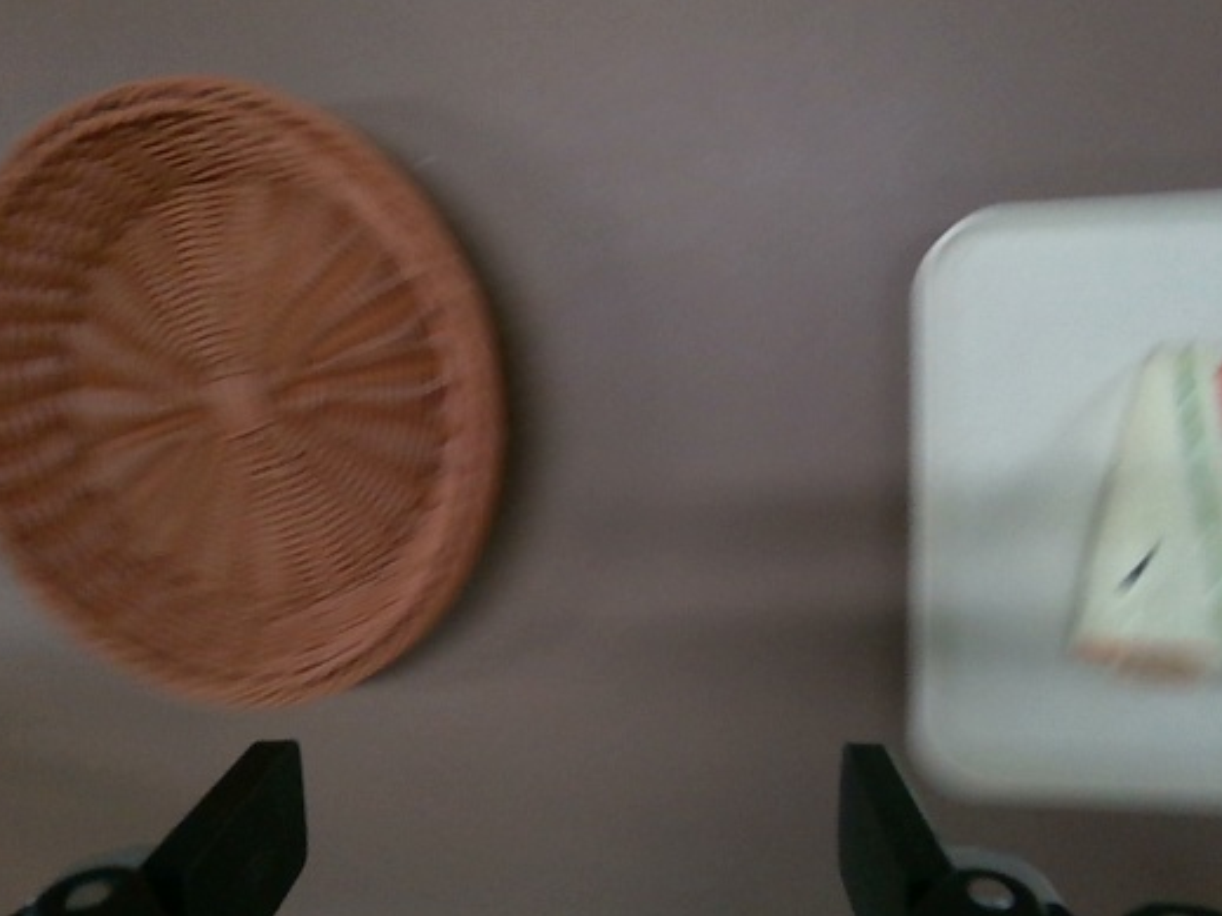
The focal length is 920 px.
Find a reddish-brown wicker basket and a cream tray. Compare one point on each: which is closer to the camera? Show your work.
Reddish-brown wicker basket: at (217, 392), depth ≈ 47.0 cm
Cream tray: at (1018, 356), depth ≈ 39.9 cm
Comparison: 39.9 < 47.0
Answer: cream tray
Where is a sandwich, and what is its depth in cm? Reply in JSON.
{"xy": [1206, 523], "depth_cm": 39.6}
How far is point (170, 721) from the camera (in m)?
0.515
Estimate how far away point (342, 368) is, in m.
0.453
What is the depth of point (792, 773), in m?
0.451
